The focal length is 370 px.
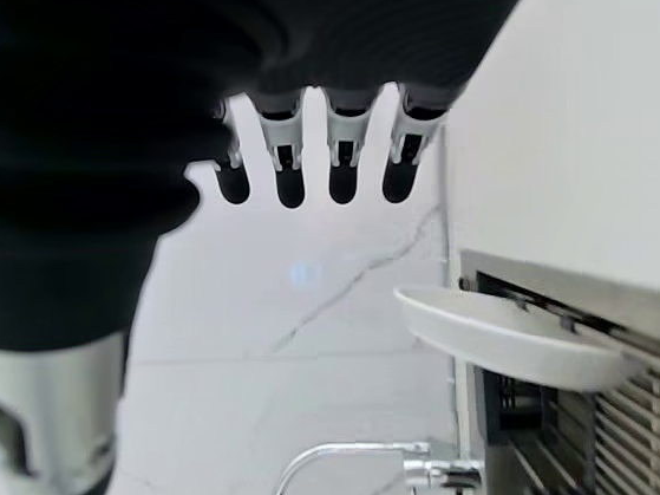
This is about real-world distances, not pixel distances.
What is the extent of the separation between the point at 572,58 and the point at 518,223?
123 mm

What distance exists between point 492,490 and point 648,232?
371mm

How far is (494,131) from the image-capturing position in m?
0.382

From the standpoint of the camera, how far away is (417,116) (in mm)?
127

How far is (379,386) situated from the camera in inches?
21.08

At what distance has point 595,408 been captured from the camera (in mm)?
298

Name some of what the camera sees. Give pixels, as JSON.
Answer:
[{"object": "plate", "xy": [507, 336]}, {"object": "rack", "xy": [636, 431]}]

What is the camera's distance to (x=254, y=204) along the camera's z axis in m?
0.509

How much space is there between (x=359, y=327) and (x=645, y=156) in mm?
385

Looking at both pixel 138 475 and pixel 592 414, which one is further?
pixel 138 475

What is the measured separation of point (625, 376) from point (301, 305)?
38.1cm

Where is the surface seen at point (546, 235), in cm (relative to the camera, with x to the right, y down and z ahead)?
(15.4, -0.8, 28.2)

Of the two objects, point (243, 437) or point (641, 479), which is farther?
point (243, 437)

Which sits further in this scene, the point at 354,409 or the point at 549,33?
the point at 354,409

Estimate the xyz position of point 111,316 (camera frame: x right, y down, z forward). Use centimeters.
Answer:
(-3.6, 1.1, 5.8)

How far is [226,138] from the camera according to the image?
0.062 meters

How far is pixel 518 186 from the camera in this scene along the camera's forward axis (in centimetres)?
32.8

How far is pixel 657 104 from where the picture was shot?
185 mm
